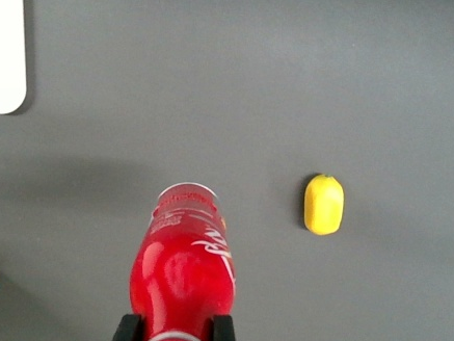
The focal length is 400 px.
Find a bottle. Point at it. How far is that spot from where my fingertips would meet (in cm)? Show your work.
Where the fingertips would meet: at (171, 337), depth ≈ 15.5 cm
Bottle: at (182, 278), depth ≈ 16.0 cm
Ahead = object depth − fingertip depth = 16.0 − 15.5 = 0.5 cm
Right of the fingertips ≈ 0.4 cm
Down from the fingertips ≈ -2.2 cm
Total distance = √(ahead² + right² + down²) = √(0.5² + 0.4² + (-2.2)²) = 2.3 cm
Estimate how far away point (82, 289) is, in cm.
59.8
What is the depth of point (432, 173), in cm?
53.4
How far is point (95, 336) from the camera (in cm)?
63.2
